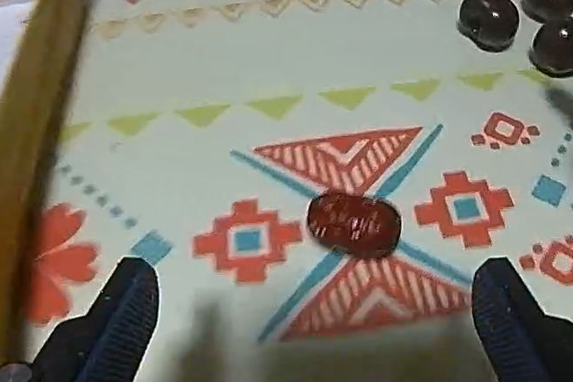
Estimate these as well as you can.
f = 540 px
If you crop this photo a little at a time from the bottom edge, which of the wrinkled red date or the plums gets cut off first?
the wrinkled red date
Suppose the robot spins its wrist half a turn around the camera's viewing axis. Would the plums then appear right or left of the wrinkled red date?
left
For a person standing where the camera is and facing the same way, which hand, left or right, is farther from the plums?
left
